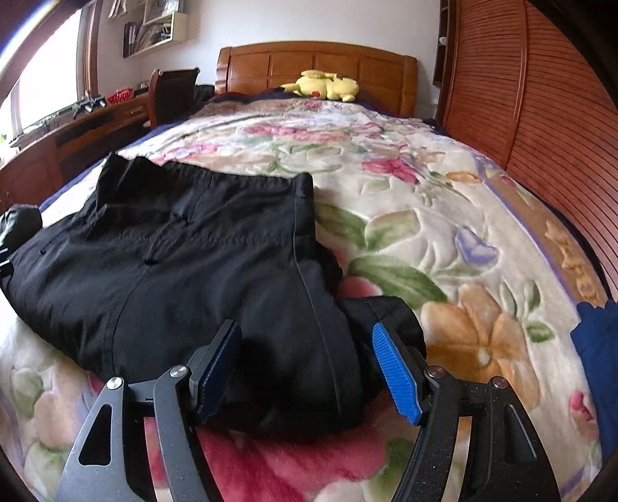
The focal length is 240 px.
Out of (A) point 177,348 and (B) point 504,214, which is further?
(B) point 504,214

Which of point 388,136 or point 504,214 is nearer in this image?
point 504,214

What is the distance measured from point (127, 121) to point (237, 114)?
2.739ft

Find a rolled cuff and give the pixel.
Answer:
(386, 321)

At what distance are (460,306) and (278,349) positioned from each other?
18.2 centimetres

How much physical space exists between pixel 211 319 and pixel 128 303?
0.072 metres

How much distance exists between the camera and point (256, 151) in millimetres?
559

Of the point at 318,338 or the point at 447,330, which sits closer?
the point at 318,338

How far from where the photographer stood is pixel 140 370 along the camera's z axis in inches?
4.15

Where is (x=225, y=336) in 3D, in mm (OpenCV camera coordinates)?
(-36, 33, 100)

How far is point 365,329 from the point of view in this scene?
13.1 cm

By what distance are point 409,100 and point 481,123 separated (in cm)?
80.0

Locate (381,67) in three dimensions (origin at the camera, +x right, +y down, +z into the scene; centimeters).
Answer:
(53.3, -137.9, 119.2)

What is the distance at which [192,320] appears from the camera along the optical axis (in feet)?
0.451

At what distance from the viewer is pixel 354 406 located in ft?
0.334

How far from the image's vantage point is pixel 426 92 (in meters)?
1.297

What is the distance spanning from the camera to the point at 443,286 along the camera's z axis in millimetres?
220

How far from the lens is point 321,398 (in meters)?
0.105
